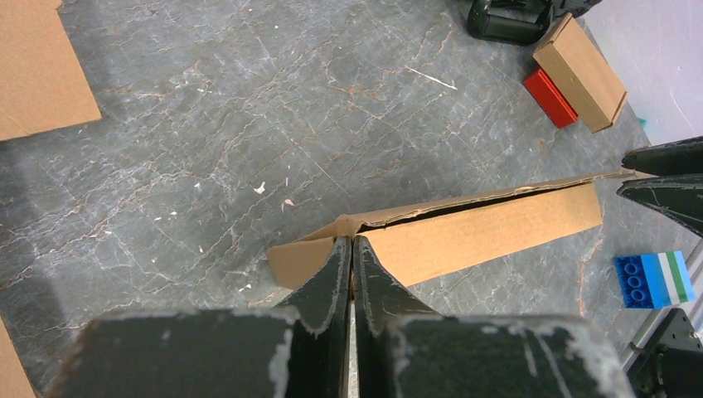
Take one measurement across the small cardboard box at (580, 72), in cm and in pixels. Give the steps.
Physical size ≈ 13.6 cm
Opposite edges: (549, 32), (616, 118)
Apparent size = √((616 − 549)² + (118 − 32)²) = 109 px
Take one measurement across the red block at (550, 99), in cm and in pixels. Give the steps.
Physical size ≈ 8.4 cm
Opposite edges: (530, 73), (570, 124)
Apparent size = √((570 − 530)² + (124 − 73)²) = 65 px
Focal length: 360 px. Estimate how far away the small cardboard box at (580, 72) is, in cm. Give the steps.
Depth = focal length × physical size ÷ apparent size = 360 × 13.6 ÷ 109 = 44.9 cm
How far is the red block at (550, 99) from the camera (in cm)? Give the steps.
Depth = focal length × physical size ÷ apparent size = 360 × 8.4 ÷ 65 = 46.5 cm
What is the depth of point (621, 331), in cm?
43.1
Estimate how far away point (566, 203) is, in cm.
22.8
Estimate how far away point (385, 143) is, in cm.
34.7
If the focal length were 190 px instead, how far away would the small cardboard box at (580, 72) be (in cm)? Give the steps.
Depth = focal length × physical size ÷ apparent size = 190 × 13.6 ÷ 109 = 23.7 cm
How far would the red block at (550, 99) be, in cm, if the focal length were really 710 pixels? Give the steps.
Depth = focal length × physical size ÷ apparent size = 710 × 8.4 ÷ 65 = 91.8 cm
